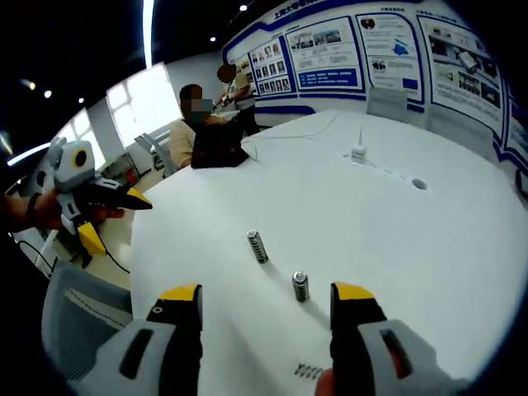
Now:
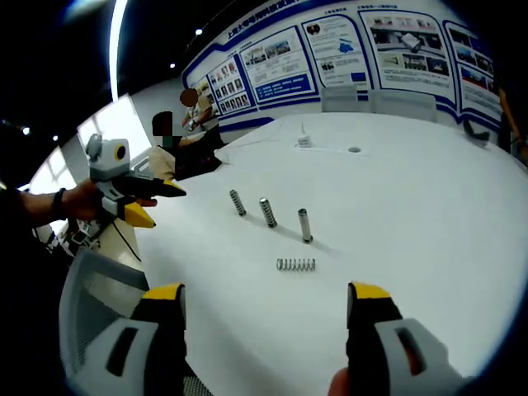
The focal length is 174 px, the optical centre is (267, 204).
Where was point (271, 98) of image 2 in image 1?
[313, 87]
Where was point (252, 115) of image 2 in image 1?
[291, 101]
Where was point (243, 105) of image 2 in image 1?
[283, 89]
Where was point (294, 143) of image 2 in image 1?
[343, 152]
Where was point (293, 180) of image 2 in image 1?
[340, 216]
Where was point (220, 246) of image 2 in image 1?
[220, 304]
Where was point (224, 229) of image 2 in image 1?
[230, 277]
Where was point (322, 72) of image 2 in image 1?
[373, 70]
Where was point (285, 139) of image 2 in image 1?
[330, 142]
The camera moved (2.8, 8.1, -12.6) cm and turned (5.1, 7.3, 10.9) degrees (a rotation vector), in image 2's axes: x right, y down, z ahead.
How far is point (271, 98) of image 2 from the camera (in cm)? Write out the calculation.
Match in image 1: (313, 87)
Lens distortion: too large to triangulate
Depth ≈ 238.8 cm
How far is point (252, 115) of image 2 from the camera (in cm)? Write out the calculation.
Match in image 1: (291, 101)
Lens distortion: too large to triangulate
Depth ≈ 287.8 cm
